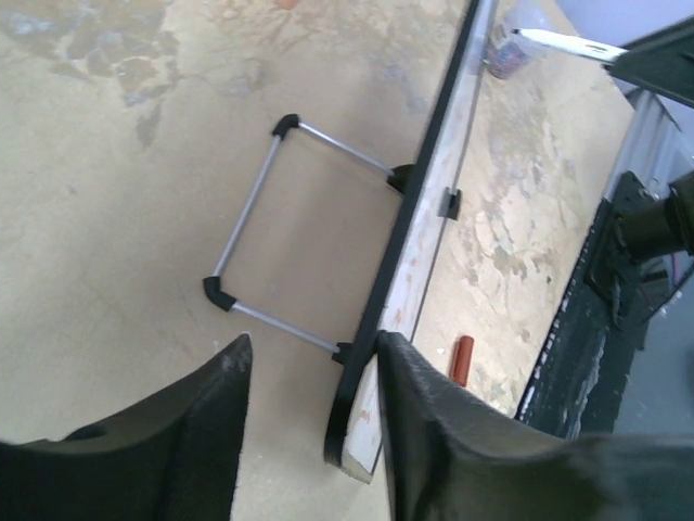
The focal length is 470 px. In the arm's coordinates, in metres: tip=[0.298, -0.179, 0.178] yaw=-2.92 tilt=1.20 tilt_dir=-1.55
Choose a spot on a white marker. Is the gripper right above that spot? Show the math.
White marker: pixel (575, 46)
Spot straight below the gripper: (322, 343)
Error right in the image ≈ 0.166 m
Error up in the image ≈ 0.193 m
Image right, in the arm's axes = (cos(yaw), sin(yaw)) = (cos(-2.92), sin(-2.92)) = (-0.976, -0.220)
Image up, in the arm's axes = (-sin(yaw), cos(yaw)) = (0.220, -0.976)
Move = error right * image right + error up * image up = 0.166 * (-0.976, -0.220) + 0.193 * (0.220, -0.976) = (-0.120, -0.225) m
New position = tip + move = (0.298, -0.179) + (-0.120, -0.225) = (0.178, -0.404) m
Length of the move = sqrt((-0.120)^2 + (-0.225)^2) = 0.255 m
Lined up (within 0.02 m)? 0.255 >= 0.02, so no
